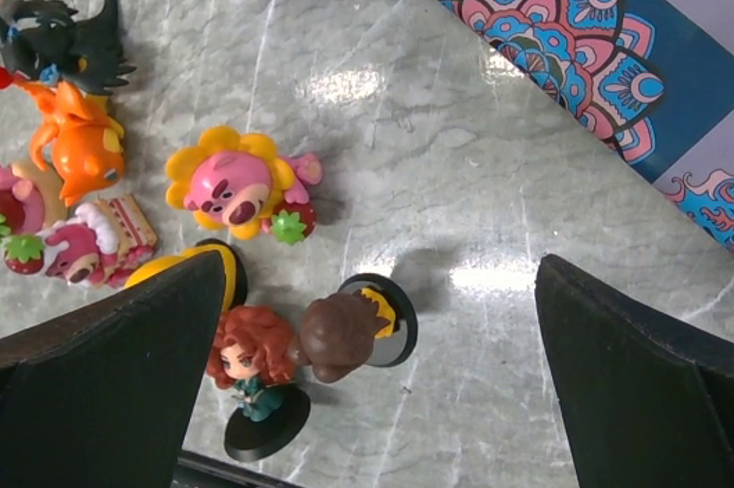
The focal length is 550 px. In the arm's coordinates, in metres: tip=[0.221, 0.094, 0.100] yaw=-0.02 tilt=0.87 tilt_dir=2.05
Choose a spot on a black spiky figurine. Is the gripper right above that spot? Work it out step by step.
Black spiky figurine: at (68, 24)
Where the gripper would land: (495, 215)
Gap right in the picture ≈ -0.242 m
Gap up in the picture ≈ 0.094 m
Picture right, in the arm's axes = (cos(yaw), sin(yaw)) = (cos(-0.02), sin(-0.02)) = (1.000, -0.020)
Picture up, in the arm's axes = (-sin(yaw), cos(yaw)) = (0.020, 1.000)
Move = gap right × picture right + gap up × picture up = -0.242 × (1.000, -0.020) + 0.094 × (0.020, 1.000) = (-0.240, 0.099) m
New position = tip + move = (0.221, 0.094) + (-0.240, 0.099) = (-0.019, 0.193) m
Length of the move = √((-0.240)² + 0.099²) = 0.260 m
Lined up (within 0.02 m)? 0.260 ≥ 0.02, so no
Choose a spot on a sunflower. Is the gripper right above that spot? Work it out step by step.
Sunflower: at (236, 186)
Where the gripper would land: (495, 215)
Gap right in the picture ≈ -0.097 m
Gap up in the picture ≈ 0.012 m
Picture right, in the arm's axes = (cos(yaw), sin(yaw)) = (cos(-0.02), sin(-0.02)) = (1.000, -0.020)
Picture up, in the arm's axes = (-sin(yaw), cos(yaw)) = (0.020, 1.000)
Move = gap right × picture right + gap up × picture up = -0.097 × (1.000, -0.020) + 0.012 × (0.020, 1.000) = (-0.097, 0.014) m
New position = tip + move = (0.221, 0.094) + (-0.097, 0.014) = (0.124, 0.108) m
Length of the move = √((-0.097)² + 0.014²) = 0.098 m
Lined up (within 0.02 m)? 0.098 ≥ 0.02, so no
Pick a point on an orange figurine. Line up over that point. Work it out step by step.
Orange figurine: at (74, 140)
Where the gripper would land: (495, 215)
Gap right in the picture ≈ -0.237 m
Gap up in the picture ≈ 0.028 m
Picture right, in the arm's axes = (cos(yaw), sin(yaw)) = (cos(-0.02), sin(-0.02)) = (1.000, -0.020)
Picture up, in the arm's axes = (-sin(yaw), cos(yaw)) = (0.020, 1.000)
Move = gap right × picture right + gap up × picture up = -0.237 × (1.000, -0.020) + 0.028 × (0.020, 1.000) = (-0.236, 0.033) m
New position = tip + move = (0.221, 0.094) + (-0.236, 0.033) = (-0.015, 0.127) m
Length of the move = √((-0.236)² + 0.033²) = 0.238 m
Lined up before the move (within 0.02 m)? 0.238 ≥ 0.02, so no
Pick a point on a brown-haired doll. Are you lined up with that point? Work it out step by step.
Brown-haired doll: at (339, 334)
Where the gripper would land: (495, 215)
Gap right in the picture ≈ -0.040 m
Gap up in the picture ≈ -0.041 m
Picture right, in the arm's axes = (cos(yaw), sin(yaw)) = (cos(-0.02), sin(-0.02)) = (1.000, -0.020)
Picture up, in the arm's axes = (-sin(yaw), cos(yaw)) = (0.020, 1.000)
Move = gap right × picture right + gap up × picture up = -0.040 × (1.000, -0.020) + (-0.041) × (0.020, 1.000) = (-0.041, -0.040) m
New position = tip + move = (0.221, 0.094) + (-0.041, -0.040) = (0.180, 0.054) m
Length of the move = √((-0.041)² + (-0.040)²) = 0.057 m
Lined up (within 0.02 m)? 0.057 ≥ 0.02, so no
